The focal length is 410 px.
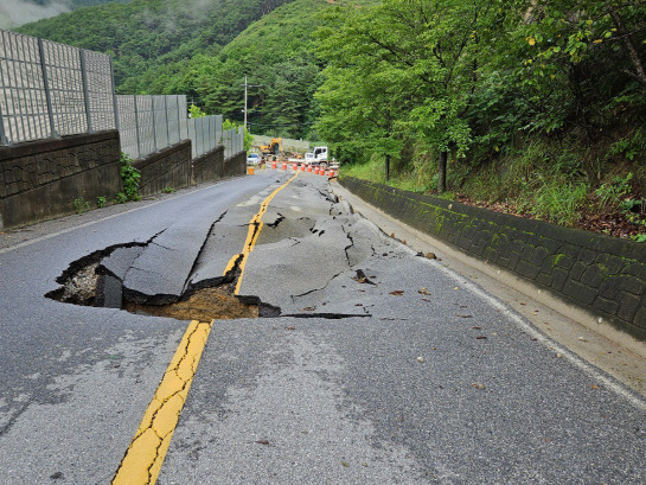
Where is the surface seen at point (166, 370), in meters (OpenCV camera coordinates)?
(-1.09, 0.89, 2.81)

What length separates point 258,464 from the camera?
6.54 ft

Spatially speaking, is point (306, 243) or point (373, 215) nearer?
point (306, 243)

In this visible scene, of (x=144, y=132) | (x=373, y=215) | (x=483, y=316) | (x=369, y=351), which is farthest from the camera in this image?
(x=144, y=132)

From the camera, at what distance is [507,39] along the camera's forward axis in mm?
5446

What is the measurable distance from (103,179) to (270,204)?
15.6 ft

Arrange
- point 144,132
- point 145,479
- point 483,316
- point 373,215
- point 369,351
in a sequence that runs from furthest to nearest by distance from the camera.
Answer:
1. point 144,132
2. point 373,215
3. point 483,316
4. point 369,351
5. point 145,479

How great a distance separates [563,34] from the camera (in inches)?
210

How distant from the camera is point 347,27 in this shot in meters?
10.2

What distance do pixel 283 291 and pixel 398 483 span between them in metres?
2.99

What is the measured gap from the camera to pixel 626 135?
5.90m

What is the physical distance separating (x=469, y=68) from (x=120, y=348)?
9.34m

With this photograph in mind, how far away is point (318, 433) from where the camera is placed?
2260 mm

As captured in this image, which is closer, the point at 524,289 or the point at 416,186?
the point at 524,289

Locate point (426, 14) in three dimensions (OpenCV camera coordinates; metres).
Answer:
(2.47, -5.46, 9.81)

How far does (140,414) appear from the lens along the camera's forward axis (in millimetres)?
2324

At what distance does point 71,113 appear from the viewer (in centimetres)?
1003

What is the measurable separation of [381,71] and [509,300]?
310 inches

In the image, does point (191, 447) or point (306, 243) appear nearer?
point (191, 447)

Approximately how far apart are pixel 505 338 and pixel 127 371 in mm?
3047

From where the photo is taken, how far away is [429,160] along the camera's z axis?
1334 cm

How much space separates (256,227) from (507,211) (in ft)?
15.2

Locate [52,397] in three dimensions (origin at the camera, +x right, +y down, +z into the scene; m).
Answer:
(-1.64, 0.94, 2.44)
